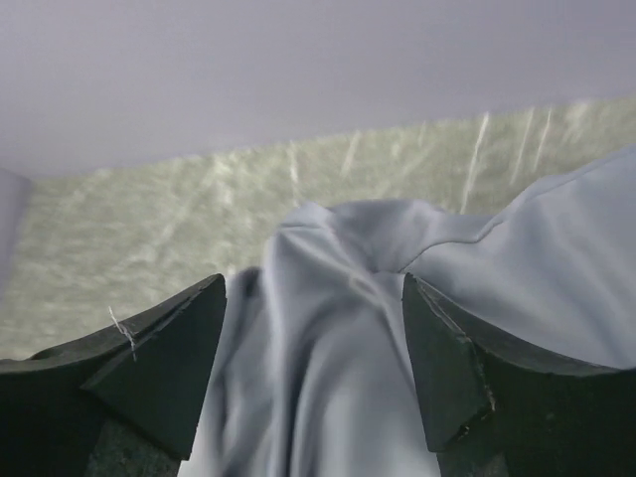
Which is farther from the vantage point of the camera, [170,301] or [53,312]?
[53,312]

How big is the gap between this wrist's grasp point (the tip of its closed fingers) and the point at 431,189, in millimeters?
321

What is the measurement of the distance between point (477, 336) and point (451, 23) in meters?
0.317

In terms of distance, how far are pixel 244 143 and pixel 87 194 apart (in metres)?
0.311

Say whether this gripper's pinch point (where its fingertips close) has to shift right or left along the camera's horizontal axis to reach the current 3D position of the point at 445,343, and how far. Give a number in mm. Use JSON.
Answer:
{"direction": "right", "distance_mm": 35}

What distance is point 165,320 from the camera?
0.098 m

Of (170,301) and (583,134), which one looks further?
(583,134)

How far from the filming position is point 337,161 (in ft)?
1.607

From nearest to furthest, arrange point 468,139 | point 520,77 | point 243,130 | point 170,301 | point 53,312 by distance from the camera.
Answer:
1. point 170,301
2. point 520,77
3. point 468,139
4. point 243,130
5. point 53,312

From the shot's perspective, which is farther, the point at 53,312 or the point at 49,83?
the point at 53,312

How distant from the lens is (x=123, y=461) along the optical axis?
0.079 metres

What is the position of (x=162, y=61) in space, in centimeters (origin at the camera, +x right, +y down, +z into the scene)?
(-16.5, -17.7, 39.0)

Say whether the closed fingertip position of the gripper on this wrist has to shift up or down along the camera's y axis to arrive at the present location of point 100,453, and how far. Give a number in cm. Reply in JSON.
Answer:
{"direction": "down", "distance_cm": 2.2}

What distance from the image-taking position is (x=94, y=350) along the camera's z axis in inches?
3.03

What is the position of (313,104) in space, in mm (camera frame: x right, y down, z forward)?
(-14, -150, 444)

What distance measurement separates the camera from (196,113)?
47.9 cm

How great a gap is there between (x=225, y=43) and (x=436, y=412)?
36.5 centimetres

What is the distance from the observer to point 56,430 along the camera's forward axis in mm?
60

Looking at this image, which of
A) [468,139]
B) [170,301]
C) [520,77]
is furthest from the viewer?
[468,139]

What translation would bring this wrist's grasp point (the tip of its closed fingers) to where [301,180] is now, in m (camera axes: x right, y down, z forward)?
(-0.026, -0.090, 0.352)

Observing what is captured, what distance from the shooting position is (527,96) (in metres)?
0.406

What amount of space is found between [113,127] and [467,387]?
0.572 m

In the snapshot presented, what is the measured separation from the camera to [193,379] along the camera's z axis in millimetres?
115

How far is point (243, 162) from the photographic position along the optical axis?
0.543m

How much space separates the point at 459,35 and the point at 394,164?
15.9 cm

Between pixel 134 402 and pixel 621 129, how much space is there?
47.1cm

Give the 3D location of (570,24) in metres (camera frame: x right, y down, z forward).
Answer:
(0.200, -0.173, 0.315)
